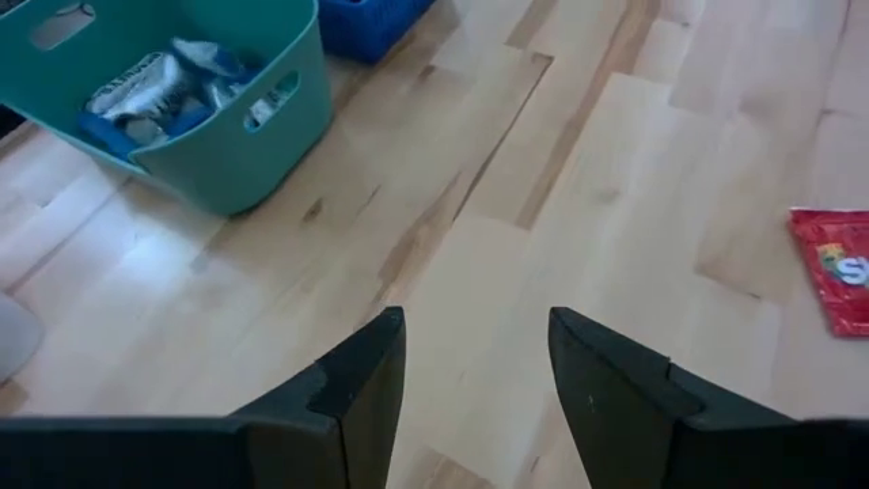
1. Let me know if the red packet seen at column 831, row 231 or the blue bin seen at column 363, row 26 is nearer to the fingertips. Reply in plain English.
Pretty sure it's the red packet.
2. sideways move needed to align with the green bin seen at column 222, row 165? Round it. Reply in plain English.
Something like 13 centimeters left.
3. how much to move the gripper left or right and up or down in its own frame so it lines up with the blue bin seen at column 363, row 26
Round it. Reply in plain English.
Move the gripper 6 centimeters left and 10 centimeters up.
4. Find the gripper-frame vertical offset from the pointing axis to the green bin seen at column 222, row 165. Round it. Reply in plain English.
Shift 2 centimeters up to line up.
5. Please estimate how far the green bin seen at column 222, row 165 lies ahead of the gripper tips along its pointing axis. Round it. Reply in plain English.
The green bin seen at column 222, row 165: 14 centimeters.
